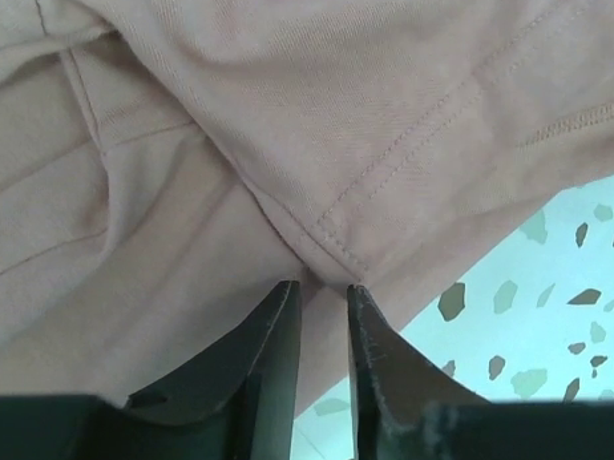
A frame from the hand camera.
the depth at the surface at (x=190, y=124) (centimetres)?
13.4 centimetres
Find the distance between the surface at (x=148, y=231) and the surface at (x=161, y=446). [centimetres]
10.9 centimetres
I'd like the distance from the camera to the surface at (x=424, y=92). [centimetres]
14.1 centimetres
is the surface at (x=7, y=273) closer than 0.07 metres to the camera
No
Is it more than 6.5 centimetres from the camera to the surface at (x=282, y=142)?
Yes
